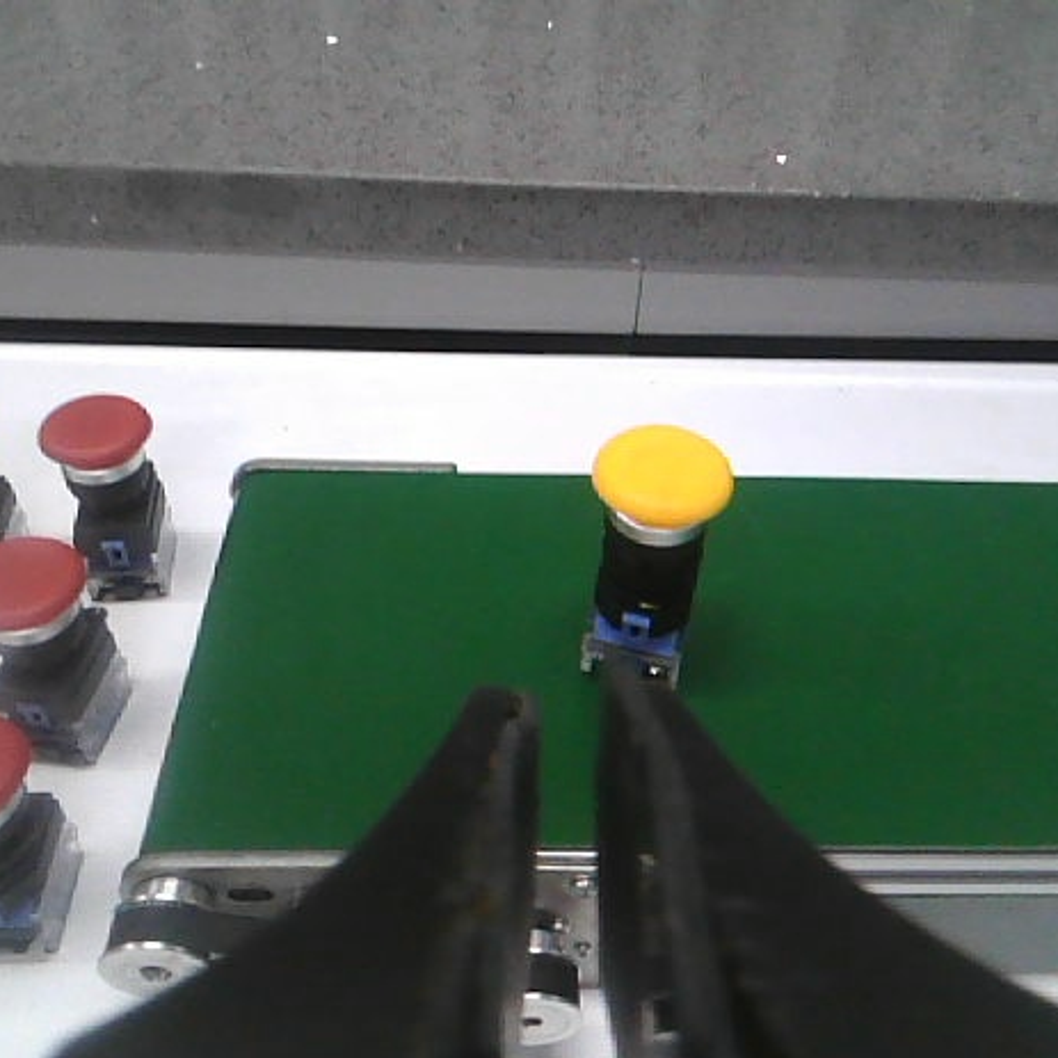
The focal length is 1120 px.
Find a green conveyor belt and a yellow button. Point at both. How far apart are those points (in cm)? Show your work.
Green conveyor belt: pixel (935, 663), depth ≈ 35.3 cm
Yellow button: pixel (666, 478), depth ≈ 29.1 cm
Difference in the image plane ≈ 10.7 cm
Depth difference = 35.3 − 29.1 = 6.2 cm
Total distance = √(difference in the image plane² + depth difference²) = √(10.7² + 6.2²) = 12.4 cm
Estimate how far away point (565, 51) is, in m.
0.623
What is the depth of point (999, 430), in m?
0.553
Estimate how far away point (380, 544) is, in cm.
37.8
